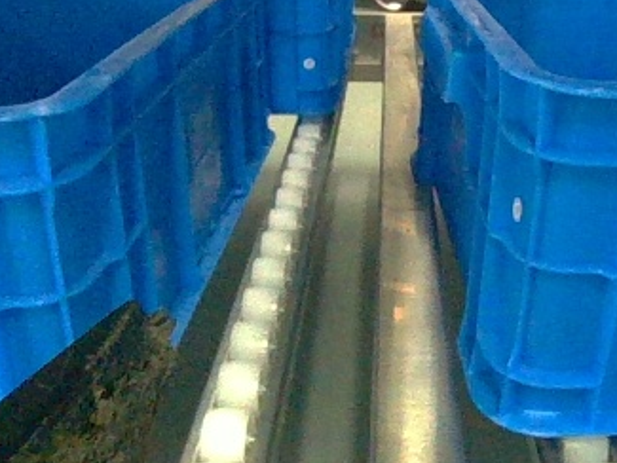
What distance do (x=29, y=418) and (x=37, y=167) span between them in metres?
0.211

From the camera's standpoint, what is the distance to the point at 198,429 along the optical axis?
1.277 ft

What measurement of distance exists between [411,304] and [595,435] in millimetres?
132

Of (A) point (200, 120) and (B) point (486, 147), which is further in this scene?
(A) point (200, 120)

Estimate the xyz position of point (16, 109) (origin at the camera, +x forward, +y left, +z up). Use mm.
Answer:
(270, 97, 42)

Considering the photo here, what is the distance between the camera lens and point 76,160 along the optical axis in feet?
0.979

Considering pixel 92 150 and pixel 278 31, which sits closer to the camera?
pixel 92 150

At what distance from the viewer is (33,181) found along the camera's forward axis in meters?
0.283

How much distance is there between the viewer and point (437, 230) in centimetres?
53.4

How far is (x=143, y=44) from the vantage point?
0.344 metres

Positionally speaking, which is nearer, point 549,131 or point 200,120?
point 549,131

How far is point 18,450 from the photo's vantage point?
0.083 meters

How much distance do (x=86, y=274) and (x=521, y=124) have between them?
0.180 m

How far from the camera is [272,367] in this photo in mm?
433

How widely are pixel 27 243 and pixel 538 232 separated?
7.37 inches

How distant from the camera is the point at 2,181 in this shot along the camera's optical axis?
28.3 centimetres

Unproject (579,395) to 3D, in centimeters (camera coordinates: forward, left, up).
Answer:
(32.0, -11.6, -7.0)

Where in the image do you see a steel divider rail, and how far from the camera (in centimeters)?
[411, 317], 43.8 centimeters
